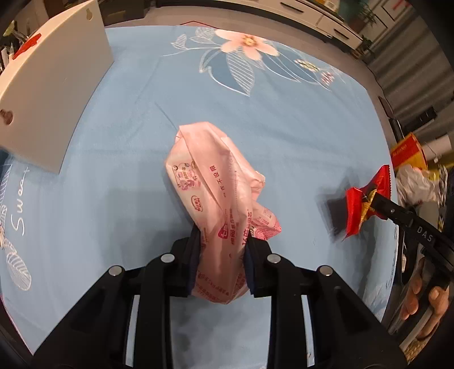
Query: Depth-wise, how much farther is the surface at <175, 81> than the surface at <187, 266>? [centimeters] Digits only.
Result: 10.1
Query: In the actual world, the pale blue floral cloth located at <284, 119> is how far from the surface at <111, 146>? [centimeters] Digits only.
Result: 19.4
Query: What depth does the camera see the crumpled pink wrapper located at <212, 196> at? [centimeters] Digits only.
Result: 11.1
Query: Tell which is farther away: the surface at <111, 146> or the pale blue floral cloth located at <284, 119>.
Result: pale blue floral cloth located at <284, 119>
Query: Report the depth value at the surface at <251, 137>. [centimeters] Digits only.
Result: 17.6
